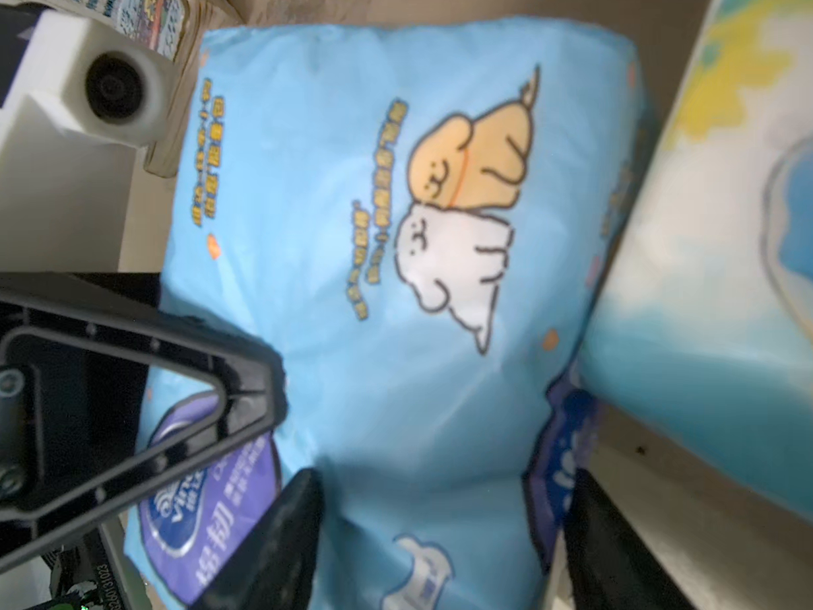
Along the tool's up/down axis, how far is the light blue pack from the gripper's pointing line? Report lengths in inches.
=> It's 2.5 inches up.
Find the left/right offset of the light blue pack relative to the tips of the gripper. Report lengths in inches.
=> Looks like 0.3 inches to the left.
What is the forward (approach-axis) distance from the jaw tips to the light blue pack? Report lengths in inches.
=> Something like 0.6 inches.
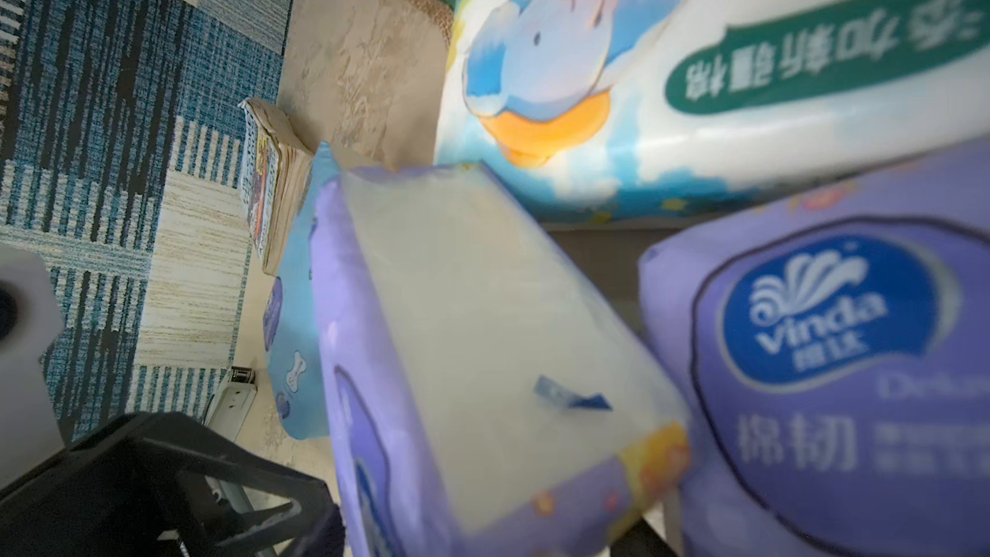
Along the tool's up/down axis, how far is the white elephant pack @ <662, 93> from the gripper's pointing line? Report lengths in inches.
=> It's 3.5 inches up.
Find the left/right offset of the white elephant pack @ <662, 93> relative to the tips of the gripper. Report lengths in inches.
=> Looks like 1.5 inches to the right.
What is the forward (approach-axis) distance from the jaw tips to the white elephant pack @ <662, 93>? Report lengths in inches.
=> Something like 1.2 inches.
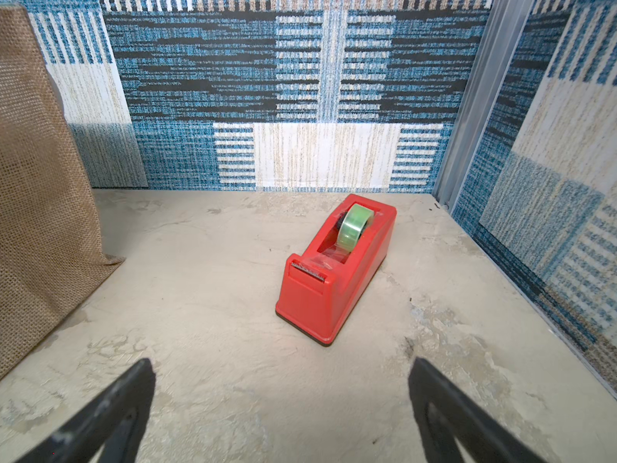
Find the left/right offset of the red tape dispenser relative to the tips of the gripper. Report lengths in inches.
=> Looks like 1.4 inches to the right.
What is the forward (approach-axis) distance from the jaw tips to the red tape dispenser? Report lengths in inches.
=> Something like 4.2 inches.
